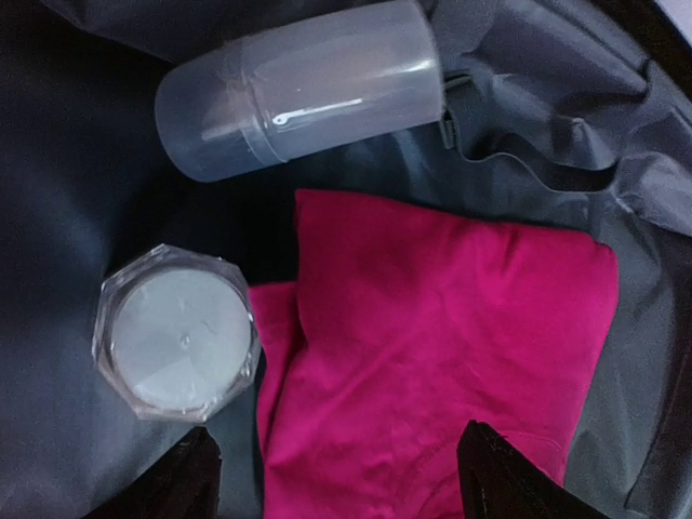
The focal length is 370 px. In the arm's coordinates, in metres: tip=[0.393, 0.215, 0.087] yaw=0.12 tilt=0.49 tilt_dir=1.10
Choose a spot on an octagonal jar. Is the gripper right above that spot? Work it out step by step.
Octagonal jar: at (178, 344)
Where the gripper would land: (311, 395)
Offset right in the picture ≈ -0.048 m
Offset up in the picture ≈ 0.020 m
Picture right, in the arm's axes = (cos(yaw), sin(yaw)) = (cos(0.12), sin(0.12)) = (0.993, 0.120)
Picture up, in the arm's axes = (-sin(yaw), cos(yaw)) = (-0.120, 0.993)
Move = offset right × picture right + offset up × picture up = -0.048 × (0.993, 0.120) + 0.020 × (-0.120, 0.993) = (-0.050, 0.014) m
Goal = tip + move = (0.393, 0.215) + (-0.050, 0.014) = (0.343, 0.229) m
Distance to move = √((-0.050)² + 0.014²) = 0.052 m
Lined up (within 0.02 m)? 0.052 ≥ 0.02, so no
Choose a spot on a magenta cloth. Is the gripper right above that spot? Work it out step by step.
Magenta cloth: at (433, 358)
Where the gripper would land: (311, 395)
Offset right in the picture ≈ 0.062 m
Offset up in the picture ≈ 0.001 m
Picture right, in the arm's axes = (cos(yaw), sin(yaw)) = (cos(0.12), sin(0.12)) = (0.993, 0.120)
Picture up, in the arm's axes = (-sin(yaw), cos(yaw)) = (-0.120, 0.993)
Move = offset right × picture right + offset up × picture up = 0.062 × (0.993, 0.120) + 0.001 × (-0.120, 0.993) = (0.061, 0.008) m
Goal = tip + move = (0.393, 0.215) + (0.061, 0.008) = (0.454, 0.223) m
Distance to move = √(0.061² + 0.008²) = 0.062 m
Lined up (within 0.02 m)? 0.062 ≥ 0.02, so no
